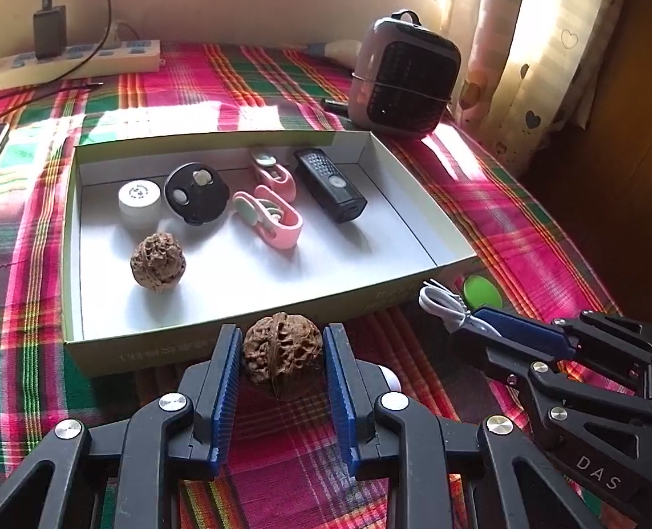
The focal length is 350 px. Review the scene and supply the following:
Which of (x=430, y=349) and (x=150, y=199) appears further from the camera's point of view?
(x=430, y=349)

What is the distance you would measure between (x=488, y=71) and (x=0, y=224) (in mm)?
643

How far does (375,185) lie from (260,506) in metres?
0.259

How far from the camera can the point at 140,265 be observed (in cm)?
15.7

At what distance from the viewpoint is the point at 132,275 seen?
0.571 feet

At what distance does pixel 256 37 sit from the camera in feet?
1.633

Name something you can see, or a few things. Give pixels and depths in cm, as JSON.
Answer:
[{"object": "shallow box", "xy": [191, 340], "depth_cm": 14.1}]

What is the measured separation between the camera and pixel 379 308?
209 mm

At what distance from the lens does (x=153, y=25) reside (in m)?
0.400

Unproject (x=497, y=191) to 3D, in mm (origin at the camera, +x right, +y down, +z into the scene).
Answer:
(216, -87, 396)

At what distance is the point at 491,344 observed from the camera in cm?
14.5

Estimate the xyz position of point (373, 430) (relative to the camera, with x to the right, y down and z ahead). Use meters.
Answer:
(0.012, 0.039, 0.077)

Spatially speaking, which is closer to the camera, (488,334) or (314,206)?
(488,334)

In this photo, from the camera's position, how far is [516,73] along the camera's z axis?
699 mm

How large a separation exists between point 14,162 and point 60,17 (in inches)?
9.28

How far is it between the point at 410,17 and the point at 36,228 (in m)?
0.441

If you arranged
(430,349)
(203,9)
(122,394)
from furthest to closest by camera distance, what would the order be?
(203,9) → (430,349) → (122,394)

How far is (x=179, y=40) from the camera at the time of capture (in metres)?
0.442
